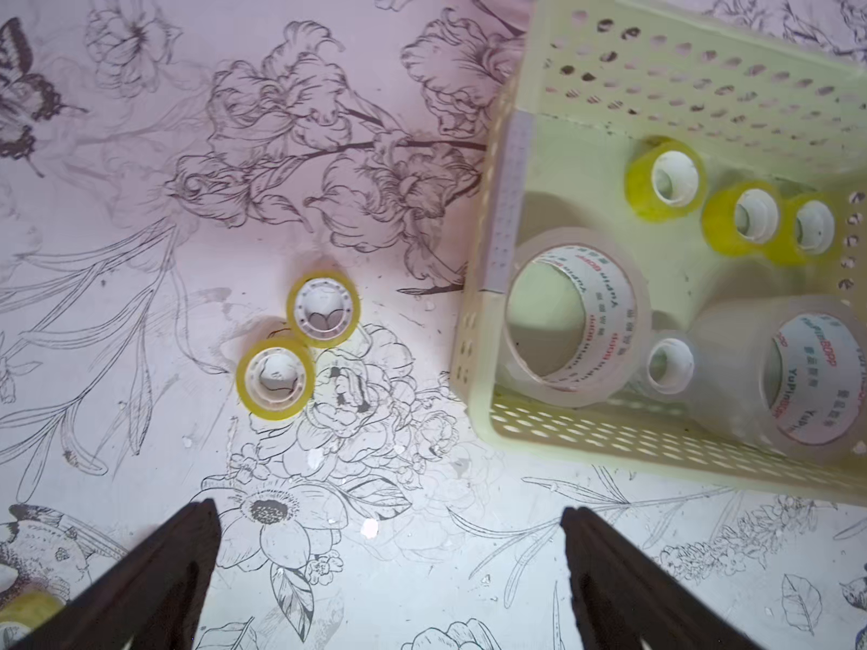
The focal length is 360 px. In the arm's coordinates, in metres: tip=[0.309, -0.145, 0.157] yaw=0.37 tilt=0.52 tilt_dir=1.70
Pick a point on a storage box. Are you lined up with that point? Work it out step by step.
Storage box: at (675, 84)
Where the gripper would land: (358, 407)
Offset right in the image ≈ 0.180 m
Offset up in the image ≈ 0.180 m
Image right, in the arm's axes = (cos(yaw), sin(yaw)) = (cos(0.37), sin(0.37)) = (0.932, 0.362)
Image up, in the arm's axes = (-sin(yaw), cos(yaw)) = (-0.362, 0.932)
Move = offset right * image right + offset up * image up = 0.180 * (0.932, 0.362) + 0.180 * (-0.362, 0.932) = (0.103, 0.233) m
Target = tip + move = (0.309, -0.145) + (0.103, 0.233) = (0.412, 0.088) m
Distance to move = sqrt(0.103^2 + 0.233^2) = 0.255 m
Lined up (within 0.02 m)? 0.255 >= 0.02, so no
